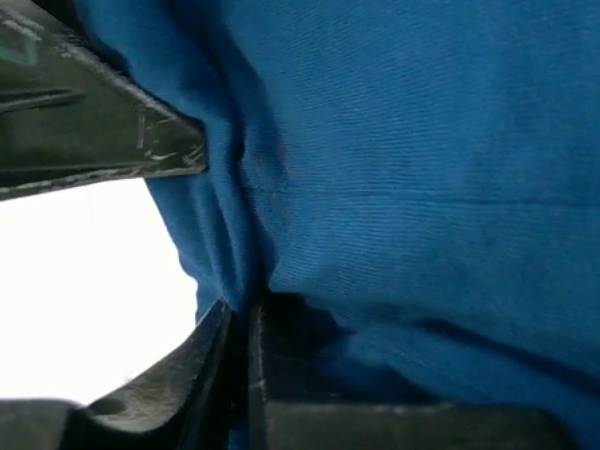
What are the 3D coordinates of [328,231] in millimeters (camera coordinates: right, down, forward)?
(5, 1, 99)

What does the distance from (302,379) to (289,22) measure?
0.221 feet

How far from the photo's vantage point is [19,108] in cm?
12.9

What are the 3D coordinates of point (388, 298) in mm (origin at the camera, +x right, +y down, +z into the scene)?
(15, 12, 89)

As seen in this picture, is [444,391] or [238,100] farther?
[238,100]

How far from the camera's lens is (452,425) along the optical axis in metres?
0.033

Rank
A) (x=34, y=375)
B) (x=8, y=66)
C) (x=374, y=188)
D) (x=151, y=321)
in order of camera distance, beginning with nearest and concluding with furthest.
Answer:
(x=374, y=188) → (x=8, y=66) → (x=151, y=321) → (x=34, y=375)

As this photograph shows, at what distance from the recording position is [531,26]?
2.52 inches

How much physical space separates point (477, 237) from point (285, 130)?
0.179 feet

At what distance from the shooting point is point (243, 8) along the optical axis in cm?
11.4

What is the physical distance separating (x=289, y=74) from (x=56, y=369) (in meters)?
0.539

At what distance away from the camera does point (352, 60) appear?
0.092 m

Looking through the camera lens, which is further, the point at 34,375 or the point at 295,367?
the point at 34,375

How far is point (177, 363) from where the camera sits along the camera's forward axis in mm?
94

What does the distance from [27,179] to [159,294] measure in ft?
0.613

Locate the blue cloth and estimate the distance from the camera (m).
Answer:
(453, 103), 0.075 m

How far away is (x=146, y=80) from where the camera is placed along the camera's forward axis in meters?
0.128

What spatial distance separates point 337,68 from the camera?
0.096 metres
